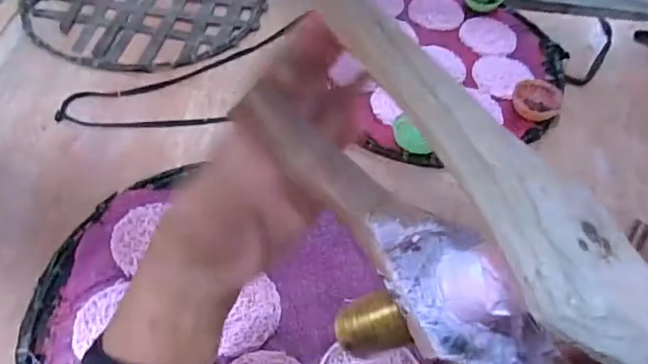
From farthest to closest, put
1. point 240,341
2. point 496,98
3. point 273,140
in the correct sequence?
point 496,98 → point 240,341 → point 273,140

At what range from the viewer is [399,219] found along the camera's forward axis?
0.246m

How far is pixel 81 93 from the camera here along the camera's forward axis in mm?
626

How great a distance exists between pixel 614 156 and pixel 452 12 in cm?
29.5

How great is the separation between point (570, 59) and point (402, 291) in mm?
650

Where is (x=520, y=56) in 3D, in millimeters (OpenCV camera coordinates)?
(272, -174, 729)

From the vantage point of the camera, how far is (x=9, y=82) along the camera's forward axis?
0.622 metres

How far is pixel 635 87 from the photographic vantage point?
2.330 ft

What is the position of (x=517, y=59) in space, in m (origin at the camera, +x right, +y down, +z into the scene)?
(0.265, -0.168, 0.722)

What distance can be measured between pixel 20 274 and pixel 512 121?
1.871 ft

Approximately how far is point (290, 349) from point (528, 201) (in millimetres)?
297

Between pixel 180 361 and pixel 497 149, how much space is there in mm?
184

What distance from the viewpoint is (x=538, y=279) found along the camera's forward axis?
0.190m

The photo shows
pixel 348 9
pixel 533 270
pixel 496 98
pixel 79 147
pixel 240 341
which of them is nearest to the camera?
pixel 533 270

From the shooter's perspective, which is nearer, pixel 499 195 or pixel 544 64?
pixel 499 195

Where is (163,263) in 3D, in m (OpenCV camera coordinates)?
(-0.083, 0.041, 0.265)

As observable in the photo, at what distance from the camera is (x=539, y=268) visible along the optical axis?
190 mm

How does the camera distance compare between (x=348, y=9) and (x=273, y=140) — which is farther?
(x=348, y=9)

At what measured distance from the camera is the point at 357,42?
0.636ft

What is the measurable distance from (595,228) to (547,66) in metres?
0.575

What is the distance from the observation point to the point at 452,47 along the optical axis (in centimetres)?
73.0

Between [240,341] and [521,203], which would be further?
[240,341]

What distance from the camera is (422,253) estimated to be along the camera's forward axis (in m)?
0.244
